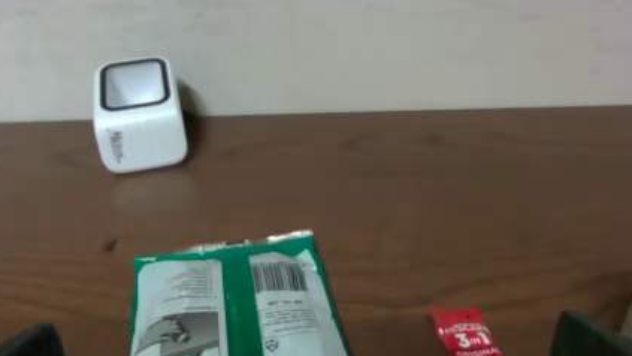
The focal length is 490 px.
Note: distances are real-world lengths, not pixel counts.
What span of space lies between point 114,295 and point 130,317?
0.093 ft

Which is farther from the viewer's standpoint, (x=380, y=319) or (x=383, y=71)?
(x=383, y=71)

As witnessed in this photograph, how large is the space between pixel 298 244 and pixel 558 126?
1.165ft

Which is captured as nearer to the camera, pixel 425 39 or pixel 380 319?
pixel 380 319

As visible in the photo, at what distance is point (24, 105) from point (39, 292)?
379 millimetres

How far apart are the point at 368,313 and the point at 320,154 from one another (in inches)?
9.07

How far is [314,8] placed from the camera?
0.551 metres

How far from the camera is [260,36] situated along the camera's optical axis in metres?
0.570

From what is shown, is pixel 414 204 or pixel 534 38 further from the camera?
pixel 534 38

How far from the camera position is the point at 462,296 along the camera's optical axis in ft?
1.106

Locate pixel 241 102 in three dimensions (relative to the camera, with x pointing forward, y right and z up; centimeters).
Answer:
(61.5, -9.6, 9.6)

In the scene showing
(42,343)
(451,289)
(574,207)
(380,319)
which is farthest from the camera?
(574,207)

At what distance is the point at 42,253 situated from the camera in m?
0.395

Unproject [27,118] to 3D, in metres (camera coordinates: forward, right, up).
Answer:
(0.642, -0.392, 0.080)

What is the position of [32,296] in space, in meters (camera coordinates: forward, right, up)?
(0.351, -0.212, -0.089)

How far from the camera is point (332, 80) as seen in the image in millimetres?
594

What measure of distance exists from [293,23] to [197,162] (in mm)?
195

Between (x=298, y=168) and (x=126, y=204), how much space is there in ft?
0.564

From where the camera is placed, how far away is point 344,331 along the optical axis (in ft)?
1.029

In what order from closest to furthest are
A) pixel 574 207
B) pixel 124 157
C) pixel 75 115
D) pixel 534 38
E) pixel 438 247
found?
pixel 438 247
pixel 574 207
pixel 124 157
pixel 534 38
pixel 75 115

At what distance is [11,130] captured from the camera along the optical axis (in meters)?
0.619

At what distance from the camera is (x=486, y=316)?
1.056 feet

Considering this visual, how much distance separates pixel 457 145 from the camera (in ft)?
1.733
